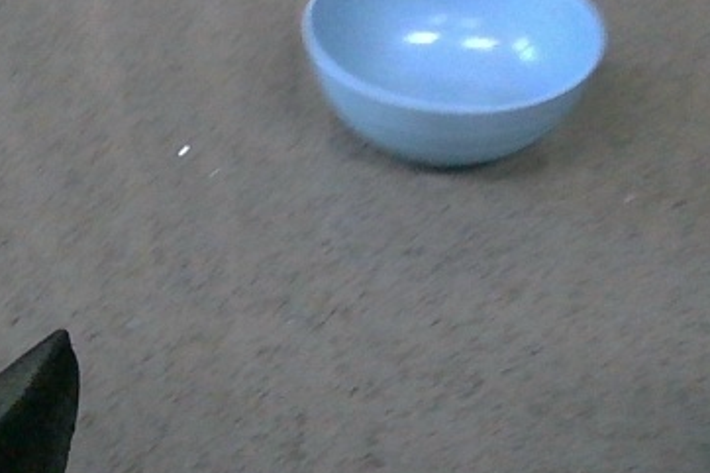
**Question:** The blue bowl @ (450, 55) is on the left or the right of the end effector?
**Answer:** right

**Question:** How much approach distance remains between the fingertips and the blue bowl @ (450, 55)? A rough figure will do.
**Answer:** ~13 inches

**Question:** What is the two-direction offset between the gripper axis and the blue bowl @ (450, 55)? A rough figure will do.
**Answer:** right 2 inches and down 3 inches

